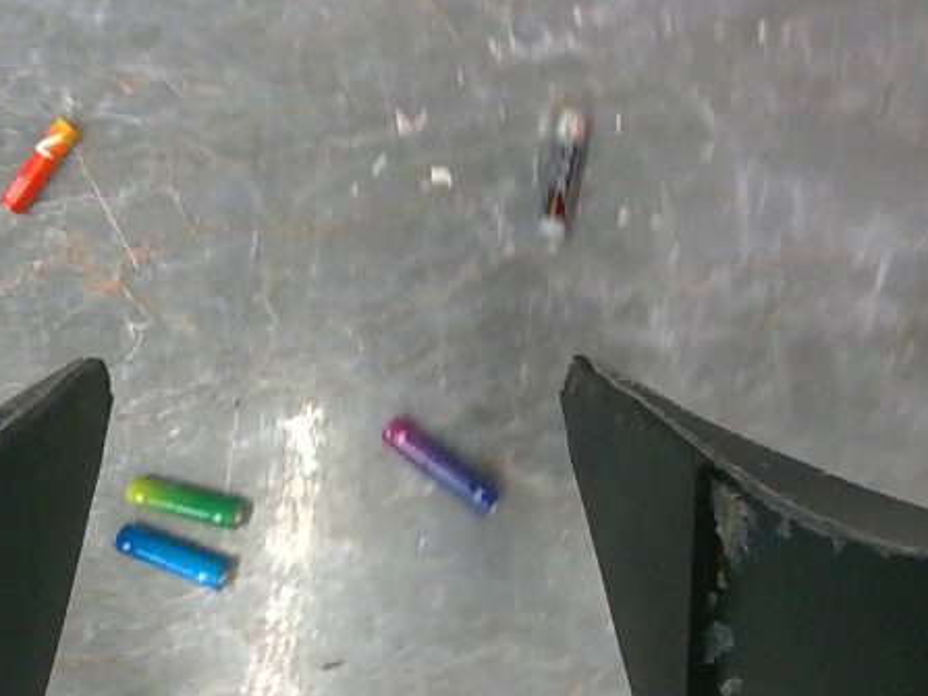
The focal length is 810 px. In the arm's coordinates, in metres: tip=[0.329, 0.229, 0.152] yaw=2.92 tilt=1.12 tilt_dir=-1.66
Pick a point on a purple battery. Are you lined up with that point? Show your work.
Purple battery: pixel (401, 435)
Going straight down, the gripper lands at: (439, 419)
Offset right in the image ≈ -0.012 m
Offset up in the image ≈ -0.006 m
Image right, in the arm's axes = (cos(yaw), sin(yaw)) = (cos(2.92), sin(2.92)) = (-0.976, 0.220)
Image up, in the arm's axes = (-sin(yaw), cos(yaw)) = (-0.220, -0.976)
Move = offset right * image right + offset up * image up = -0.012 * (-0.976, 0.220) + (-0.006) * (-0.220, -0.976) = (0.013, 0.003) m
New position = tip + move = (0.329, 0.229) + (0.013, 0.003) = (0.342, 0.232) m
Length of the move = sqrt(0.013^2 + 0.003^2) = 0.013 m
Lined up (within 0.02 m)? 0.013 < 0.02, so yes
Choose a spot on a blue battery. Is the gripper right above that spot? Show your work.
Blue battery: pixel (138, 541)
Going straight down, the gripper lands at: (439, 419)
Offset right in the image ≈ -0.109 m
Offset up in the image ≈ -0.041 m
Image right, in the arm's axes = (cos(yaw), sin(yaw)) = (cos(2.92), sin(2.92)) = (-0.976, 0.220)
Image up, in the arm's axes = (-sin(yaw), cos(yaw)) = (-0.220, -0.976)
Move = offset right * image right + offset up * image up = -0.109 * (-0.976, 0.220) + (-0.041) * (-0.220, -0.976) = (0.115, 0.016) m
New position = tip + move = (0.329, 0.229) + (0.115, 0.016) = (0.444, 0.245) m
Length of the move = sqrt(0.115^2 + 0.016^2) = 0.116 m
Lined up (within 0.02 m)? 0.116 >= 0.02, so no
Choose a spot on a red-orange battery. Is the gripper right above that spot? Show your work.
Red-orange battery: pixel (55, 144)
Going straight down, the gripper lands at: (439, 419)
Offset right in the image ≈ -0.148 m
Offset up in the image ≈ 0.112 m
Image right, in the arm's axes = (cos(yaw), sin(yaw)) = (cos(2.92), sin(2.92)) = (-0.976, 0.220)
Image up, in the arm's axes = (-sin(yaw), cos(yaw)) = (-0.220, -0.976)
Move = offset right * image right + offset up * image up = -0.148 * (-0.976, 0.220) + 0.112 * (-0.220, -0.976) = (0.120, -0.142) m
New position = tip + move = (0.329, 0.229) + (0.120, -0.142) = (0.449, 0.087) m
Length of the move = sqrt(0.120^2 + (-0.142)^2) = 0.186 m
Lined up (within 0.02 m)? 0.186 >= 0.02, so no
